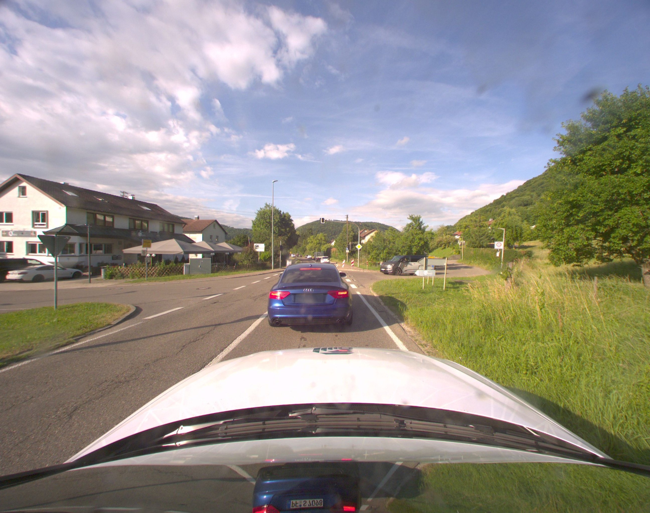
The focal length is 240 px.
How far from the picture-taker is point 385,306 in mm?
7338

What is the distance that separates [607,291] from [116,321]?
14012 mm

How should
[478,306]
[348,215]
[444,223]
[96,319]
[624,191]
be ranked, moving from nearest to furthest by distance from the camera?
[478,306], [96,319], [624,191], [348,215], [444,223]

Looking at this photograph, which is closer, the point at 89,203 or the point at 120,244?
the point at 89,203

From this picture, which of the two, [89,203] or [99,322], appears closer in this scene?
[99,322]

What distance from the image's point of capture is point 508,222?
39759 mm

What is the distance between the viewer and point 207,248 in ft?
98.8

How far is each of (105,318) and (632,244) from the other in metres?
16.5

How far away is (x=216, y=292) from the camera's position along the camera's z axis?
38.7 feet

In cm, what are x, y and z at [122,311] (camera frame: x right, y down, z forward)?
(-645, 172, 756)

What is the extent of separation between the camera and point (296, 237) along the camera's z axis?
7439 cm

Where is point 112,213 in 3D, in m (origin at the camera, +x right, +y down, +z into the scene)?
(-25.44, -4.85, 28.54)

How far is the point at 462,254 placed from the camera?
4598 centimetres

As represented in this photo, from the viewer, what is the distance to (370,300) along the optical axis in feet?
27.6

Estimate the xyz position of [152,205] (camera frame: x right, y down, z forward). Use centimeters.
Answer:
(-2897, -793, 3967)

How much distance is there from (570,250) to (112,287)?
25610 mm

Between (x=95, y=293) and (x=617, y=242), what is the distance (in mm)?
23679

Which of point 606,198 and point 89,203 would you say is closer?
point 606,198

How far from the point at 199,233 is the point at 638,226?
54.8 meters

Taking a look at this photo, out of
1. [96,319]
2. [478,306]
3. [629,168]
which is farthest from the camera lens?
[629,168]

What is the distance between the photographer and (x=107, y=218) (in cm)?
2981

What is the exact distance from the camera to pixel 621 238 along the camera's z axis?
32.5ft

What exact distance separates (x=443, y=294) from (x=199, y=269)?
21.5m
